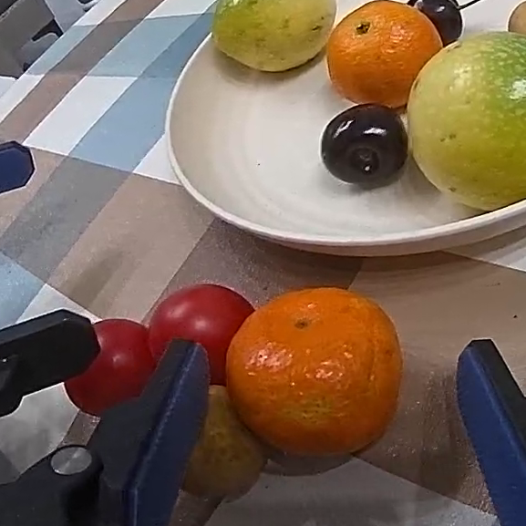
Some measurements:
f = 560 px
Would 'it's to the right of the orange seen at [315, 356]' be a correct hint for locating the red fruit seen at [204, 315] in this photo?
no
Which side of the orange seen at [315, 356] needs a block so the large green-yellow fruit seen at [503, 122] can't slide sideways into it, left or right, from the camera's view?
right
